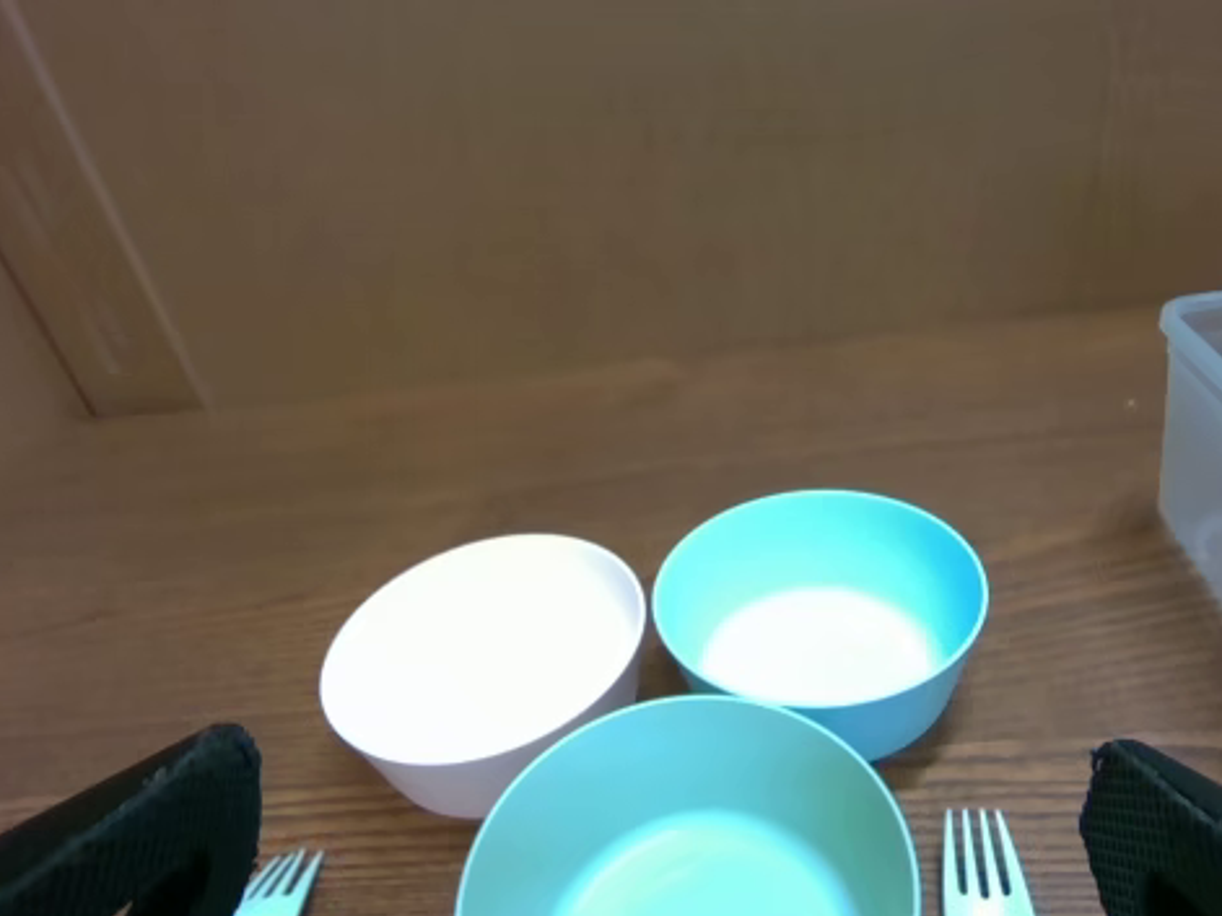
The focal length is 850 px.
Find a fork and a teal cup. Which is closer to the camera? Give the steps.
Fork: pixel (1002, 893), depth ≈ 24.5 cm
Teal cup: pixel (696, 818), depth ≈ 27.3 cm
Compare the depths: 24.5 < 27.3
Closer to the camera: fork
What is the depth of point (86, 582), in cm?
46.9
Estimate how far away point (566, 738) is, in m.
0.256
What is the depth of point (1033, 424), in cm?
46.9
